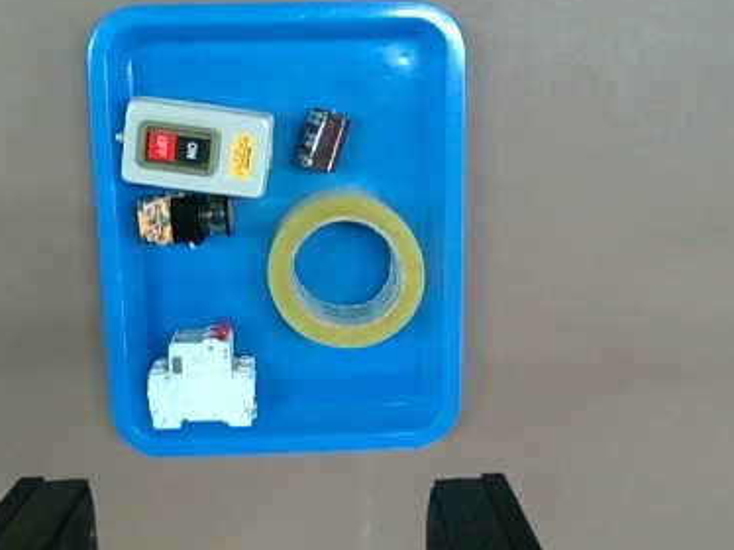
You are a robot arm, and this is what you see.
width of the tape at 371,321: 11 centimeters.
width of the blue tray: 26 centimeters.
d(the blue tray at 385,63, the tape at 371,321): 19 centimeters.
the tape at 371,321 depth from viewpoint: 55 centimeters.
